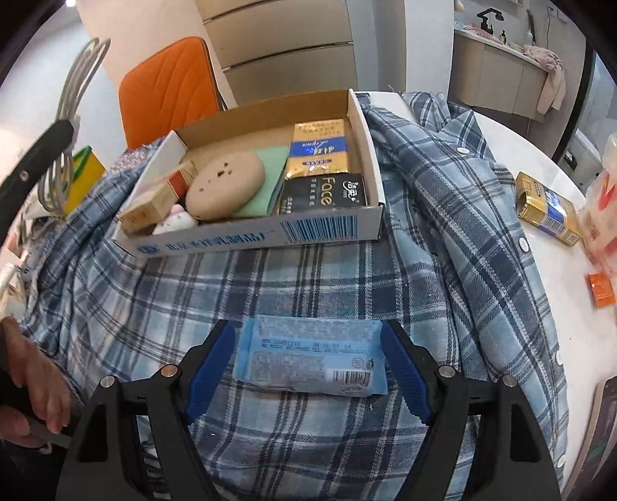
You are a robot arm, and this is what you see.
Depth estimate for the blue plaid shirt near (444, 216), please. 0.136 meters
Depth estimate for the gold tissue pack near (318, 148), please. 0.199 meters
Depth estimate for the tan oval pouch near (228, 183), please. 0.189 meters
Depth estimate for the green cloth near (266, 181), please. 0.201 meters
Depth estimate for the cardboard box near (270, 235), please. 0.164 meters
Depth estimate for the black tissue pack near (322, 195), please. 0.167 meters
